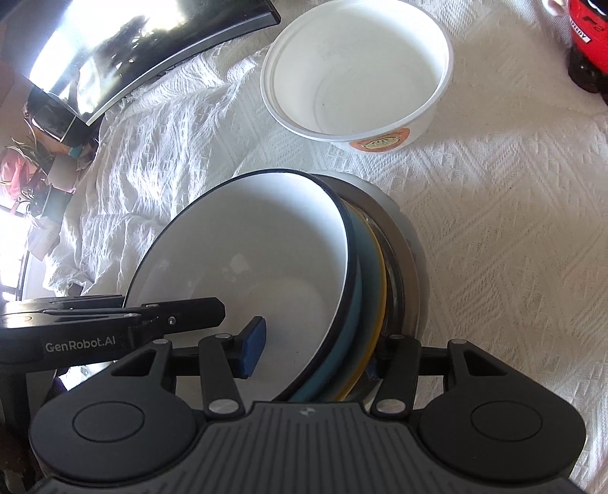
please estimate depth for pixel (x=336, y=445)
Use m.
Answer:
0.046 metres, roughly.
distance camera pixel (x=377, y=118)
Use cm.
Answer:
The camera is 23.6 centimetres from pixel (x=377, y=118).
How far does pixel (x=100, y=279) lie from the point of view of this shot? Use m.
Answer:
I'd say 0.374 metres.
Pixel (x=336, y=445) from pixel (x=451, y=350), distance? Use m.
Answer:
Somewhere around 0.052 metres.
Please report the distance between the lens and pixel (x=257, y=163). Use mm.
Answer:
Somewhere near 266 millimetres.
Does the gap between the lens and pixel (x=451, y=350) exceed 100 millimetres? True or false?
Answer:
false
